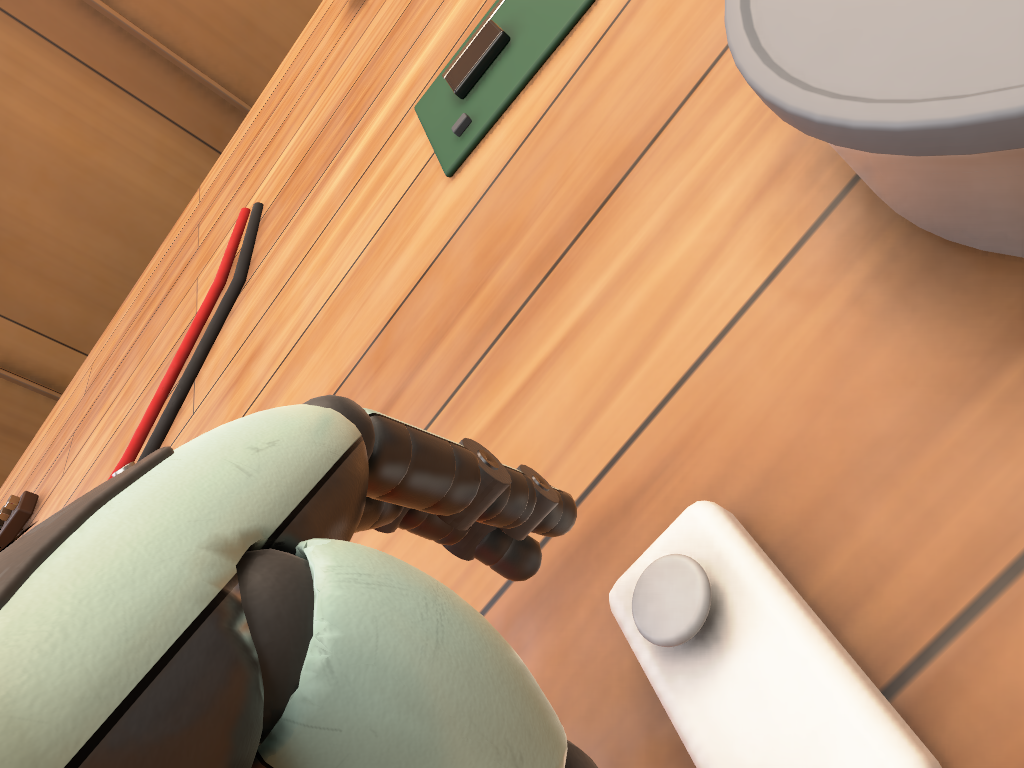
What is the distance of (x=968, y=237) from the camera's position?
0.171 m

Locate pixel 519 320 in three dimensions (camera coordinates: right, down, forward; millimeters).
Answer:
(3, -25, 310)

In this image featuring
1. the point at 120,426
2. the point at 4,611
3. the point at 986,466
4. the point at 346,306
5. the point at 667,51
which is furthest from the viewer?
the point at 120,426

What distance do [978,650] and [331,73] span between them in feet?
2.715

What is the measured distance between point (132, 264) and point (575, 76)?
4.545 feet

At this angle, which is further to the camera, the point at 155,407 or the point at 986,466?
the point at 155,407

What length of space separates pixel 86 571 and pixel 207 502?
0.015m

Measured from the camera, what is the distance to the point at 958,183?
0.151m

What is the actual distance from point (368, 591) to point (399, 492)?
0.056 metres

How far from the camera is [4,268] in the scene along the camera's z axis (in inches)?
57.04

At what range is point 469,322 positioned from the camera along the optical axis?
1.116 feet

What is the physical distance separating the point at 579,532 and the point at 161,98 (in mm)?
1455

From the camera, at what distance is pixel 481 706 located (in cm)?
7.8

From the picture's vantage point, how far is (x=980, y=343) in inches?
6.52

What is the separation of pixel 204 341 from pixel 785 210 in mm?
551

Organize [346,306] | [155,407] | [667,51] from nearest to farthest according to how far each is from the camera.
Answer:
[667,51] → [346,306] → [155,407]

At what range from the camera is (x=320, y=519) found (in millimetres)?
91

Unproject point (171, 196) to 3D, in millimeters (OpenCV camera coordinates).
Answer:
(-653, -360, 1484)

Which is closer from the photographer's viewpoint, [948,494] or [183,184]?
[948,494]

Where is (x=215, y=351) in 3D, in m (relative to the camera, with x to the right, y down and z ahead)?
(-0.248, -0.027, 0.647)

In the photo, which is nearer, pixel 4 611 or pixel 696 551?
pixel 4 611

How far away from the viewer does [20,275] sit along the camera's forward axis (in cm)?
146.3

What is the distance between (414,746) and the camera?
7.4 centimetres
